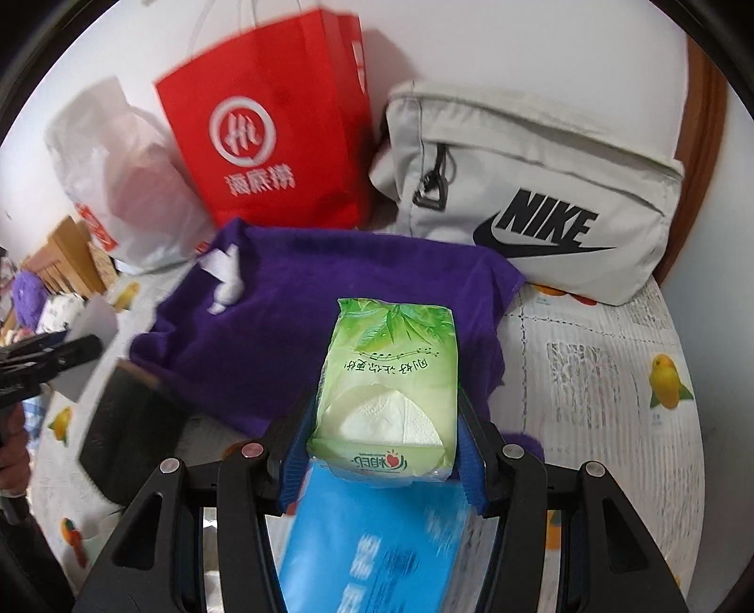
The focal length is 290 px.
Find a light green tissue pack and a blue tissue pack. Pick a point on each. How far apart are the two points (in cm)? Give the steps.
Light green tissue pack: pixel (389, 384), depth ~ 10.3 cm
Blue tissue pack: pixel (365, 548), depth ~ 10.8 cm
Difference across the image ~ 8.8 cm
Depth difference = 10.8 - 10.3 = 0.5 cm
Straight-line distance = sqrt(difference across the image**2 + depth difference**2) = sqrt(8.8**2 + 0.5**2) = 8.8 cm
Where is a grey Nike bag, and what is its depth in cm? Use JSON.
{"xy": [512, 173], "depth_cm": 20.9}
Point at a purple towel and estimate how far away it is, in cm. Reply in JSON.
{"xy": [244, 362], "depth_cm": 24.5}
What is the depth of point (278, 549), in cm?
15.1
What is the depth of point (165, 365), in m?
0.243
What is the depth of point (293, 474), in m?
0.077
